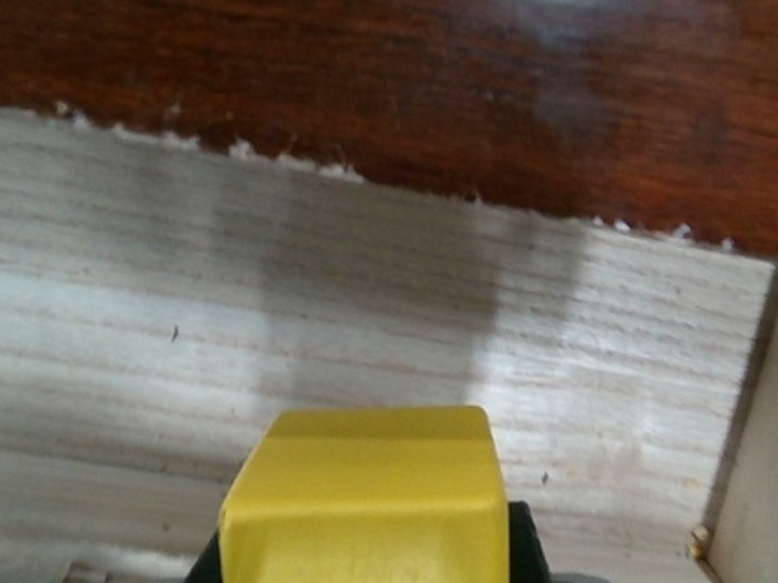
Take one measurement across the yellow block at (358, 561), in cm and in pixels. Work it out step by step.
True size ≈ 4.8 cm
Opposite edges: (223, 561), (507, 561)
Size in the image = 507 - 223 = 284 px
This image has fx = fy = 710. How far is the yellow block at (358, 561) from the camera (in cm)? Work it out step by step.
Depth = focal length × true size / size in the image = 710 × 4.8 / 284 = 12.0 cm
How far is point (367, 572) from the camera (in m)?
0.121
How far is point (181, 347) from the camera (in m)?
0.206
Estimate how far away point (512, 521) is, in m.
0.145
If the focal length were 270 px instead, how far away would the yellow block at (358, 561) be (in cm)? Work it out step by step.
Depth = focal length × true size / size in the image = 270 × 4.8 / 284 = 4.6 cm
